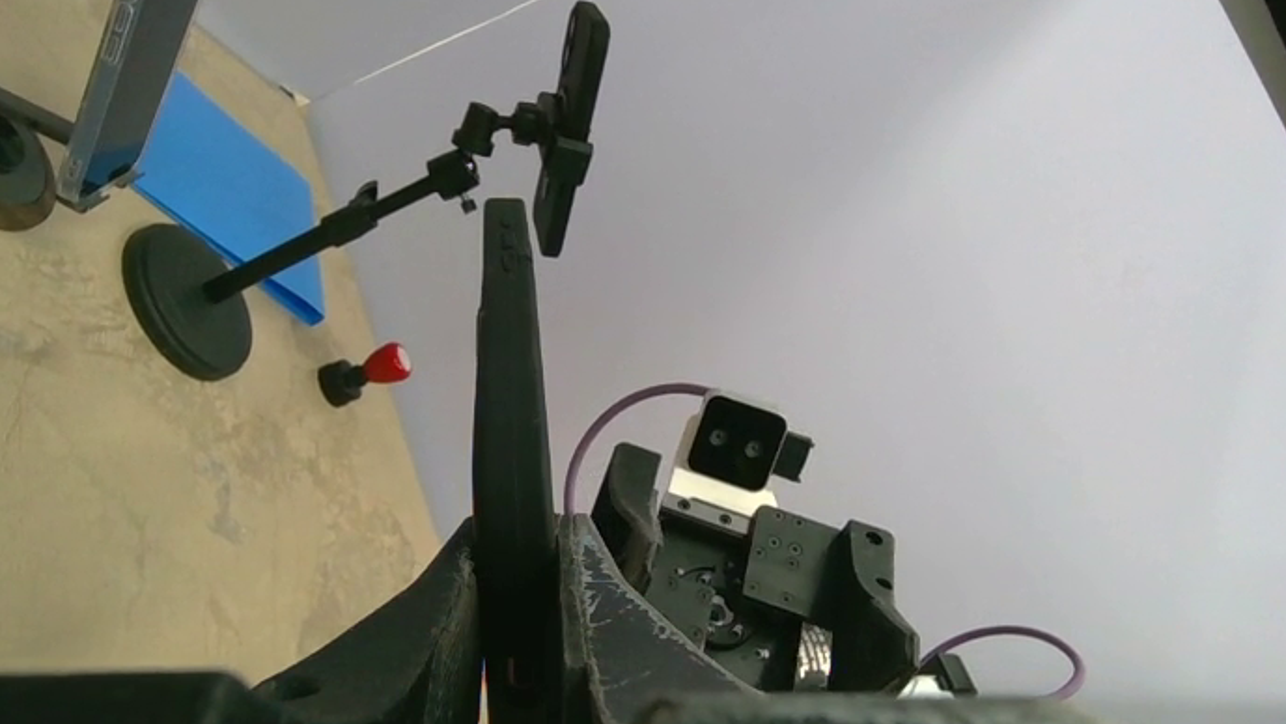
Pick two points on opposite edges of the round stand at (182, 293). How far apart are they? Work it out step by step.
Actual size ≈ 10.8 cm
Endpoints: (149, 227), (224, 377)
Size in pixels = √((224 - 149)² + (377 - 227)²) = 168 px
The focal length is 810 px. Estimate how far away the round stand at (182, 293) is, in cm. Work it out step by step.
Distance = focal length × actual size / size in pixels = 810 × 10.8 / 168 = 52.1 cm
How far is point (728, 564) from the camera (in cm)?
36.3
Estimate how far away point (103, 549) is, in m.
0.406
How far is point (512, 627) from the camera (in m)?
0.121
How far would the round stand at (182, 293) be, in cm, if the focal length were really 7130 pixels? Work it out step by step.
Distance = focal length × actual size / size in pixels = 7130 × 10.8 / 168 = 458.4 cm
